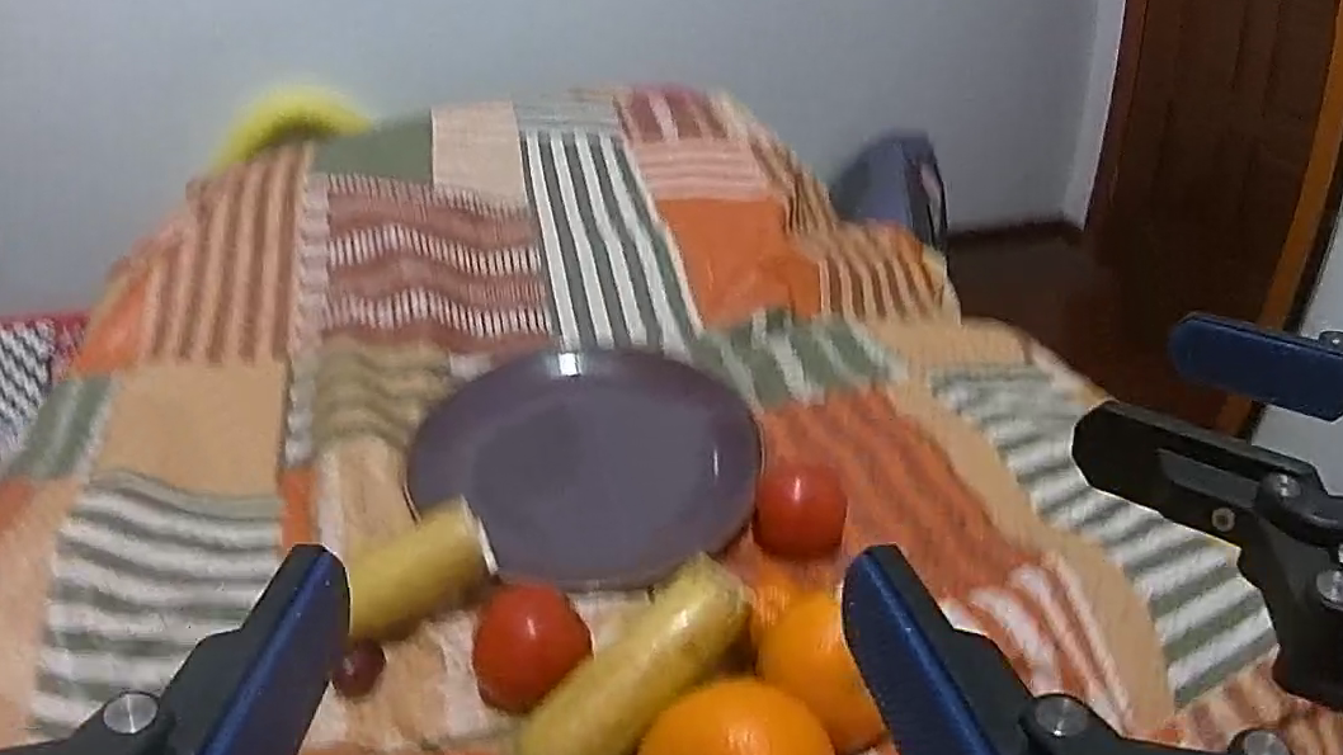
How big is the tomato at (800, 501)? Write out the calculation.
Actual size ≈ 4.5 cm
Edges: (800, 462), (800, 557)
Size in the image = 557 - 462 = 95 px
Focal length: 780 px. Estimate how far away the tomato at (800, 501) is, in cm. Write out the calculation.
Depth = focal length · actual size / size in the image = 780 · 4.5 / 95 = 36.9 cm
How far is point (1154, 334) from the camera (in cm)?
169.8
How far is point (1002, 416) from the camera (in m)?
0.43
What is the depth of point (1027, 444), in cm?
41.4
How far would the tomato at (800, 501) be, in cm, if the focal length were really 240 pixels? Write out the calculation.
Depth = focal length · actual size / size in the image = 240 · 4.5 / 95 = 11.4 cm
